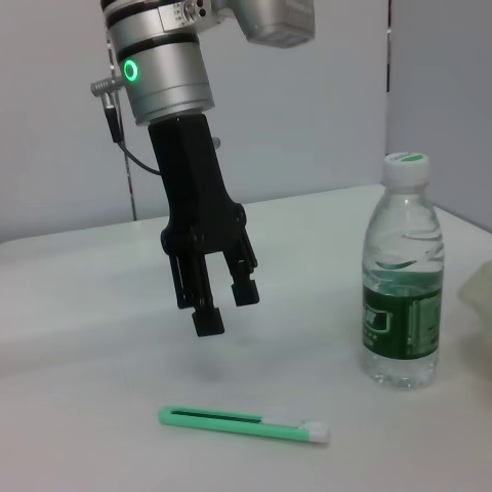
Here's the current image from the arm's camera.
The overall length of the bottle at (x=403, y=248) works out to 18.1 cm.
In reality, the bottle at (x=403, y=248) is 5.8 cm wide.
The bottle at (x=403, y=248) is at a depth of 44.8 cm.
